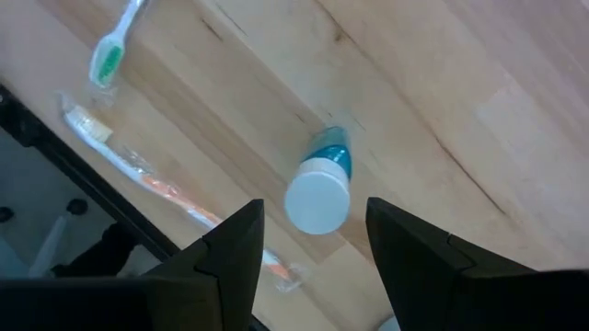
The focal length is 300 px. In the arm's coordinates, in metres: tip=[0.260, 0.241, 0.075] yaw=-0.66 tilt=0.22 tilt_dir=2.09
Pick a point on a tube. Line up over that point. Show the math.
Tube: at (322, 188)
Going straight down, the gripper lands at: (322, 213)
Error right in the image: about 0.001 m
Error up in the image: about 0.012 m
Image right, in the arm's axes = (cos(yaw), sin(yaw)) = (cos(-0.66), sin(-0.66)) = (0.790, -0.613)
Image up, in the arm's axes = (-sin(yaw), cos(yaw)) = (0.613, 0.790)
Move = error right * image right + error up * image up = 0.001 * (0.790, -0.613) + 0.012 * (0.613, 0.790) = (0.008, 0.009) m
Goal = tip + move = (0.260, 0.241) + (0.008, 0.009) = (0.268, 0.250) m
Length of the move = sqrt(0.008^2 + 0.009^2) = 0.012 m
Already lined up (within 0.02 m)? 0.012 < 0.02, so yes
